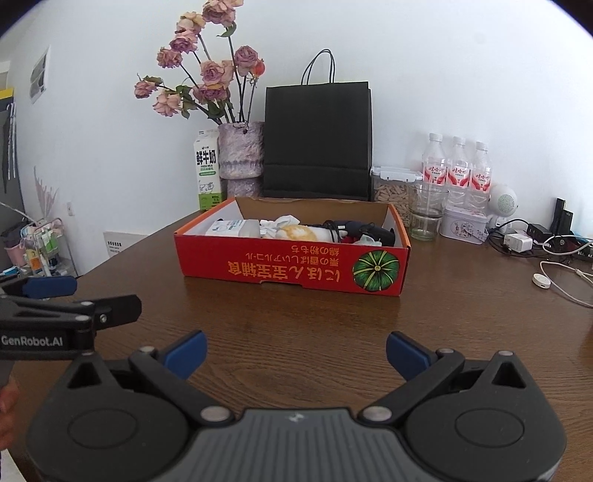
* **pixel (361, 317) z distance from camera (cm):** 31.8
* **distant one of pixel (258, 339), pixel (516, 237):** pixel (516, 237)
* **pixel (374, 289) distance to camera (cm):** 35.6
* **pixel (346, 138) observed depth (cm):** 55.5
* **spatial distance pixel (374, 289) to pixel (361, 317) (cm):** 5.4
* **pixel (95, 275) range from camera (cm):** 42.3
